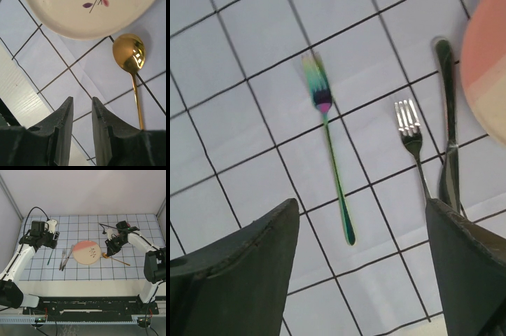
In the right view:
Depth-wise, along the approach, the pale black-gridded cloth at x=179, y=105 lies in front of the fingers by 20.0 centimetres.
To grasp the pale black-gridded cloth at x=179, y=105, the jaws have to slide left.
